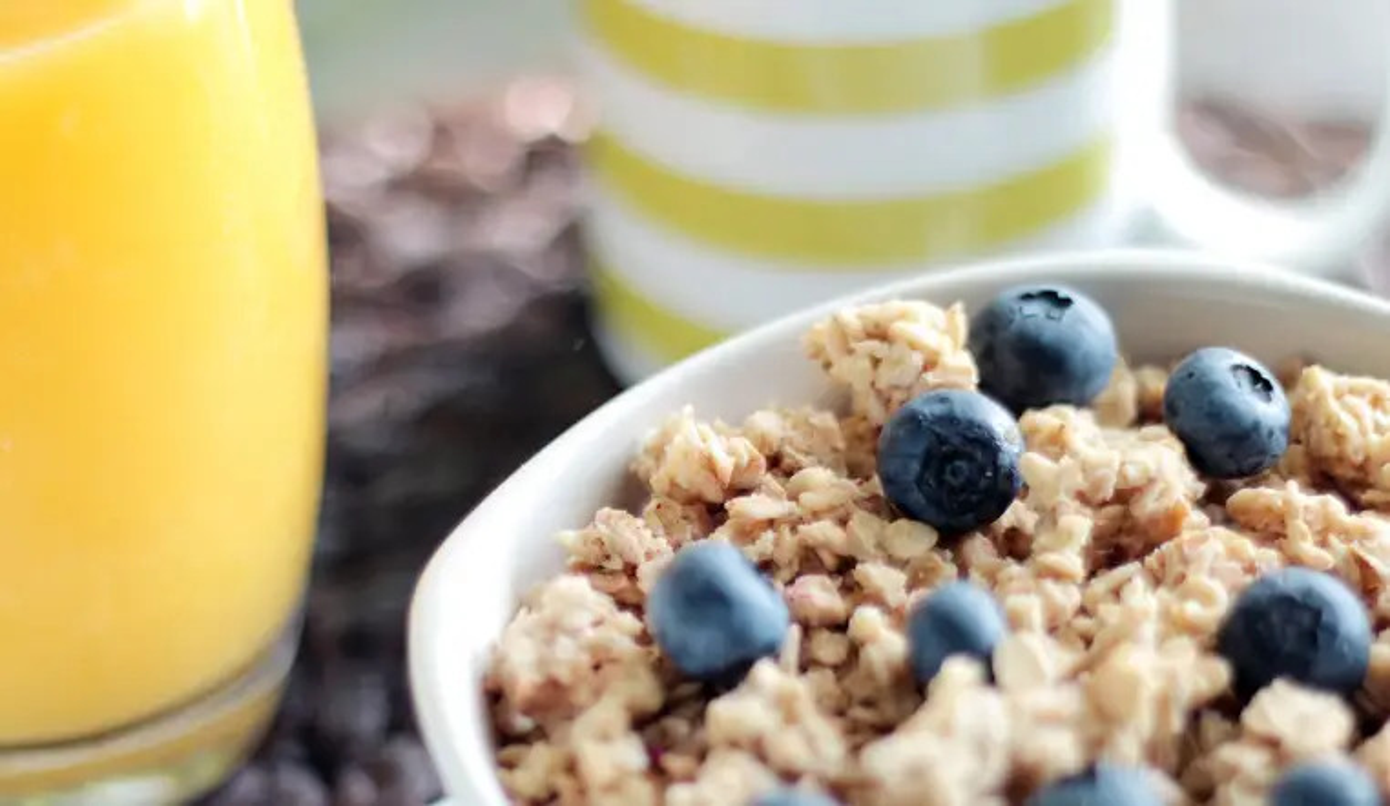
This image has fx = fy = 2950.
Depth of the blueberry @ 1044,347 from the viewer? -> 31.6cm
Which would the camera see as farther away: the spot at 544,637 or the spot at 796,42? -> the spot at 796,42
Would the spot at 176,175 be more than 69cm from the camera in this shot? Yes or no? -> no
How far does the camera sit from the spot at 230,97? -> 34.3cm
how far apart the spot at 230,97 and the blueberry @ 1044,347 -> 10.0cm
Roughly how far is the spot at 796,42 from the spot at 544,637 in the actual scene? -> 11.3cm
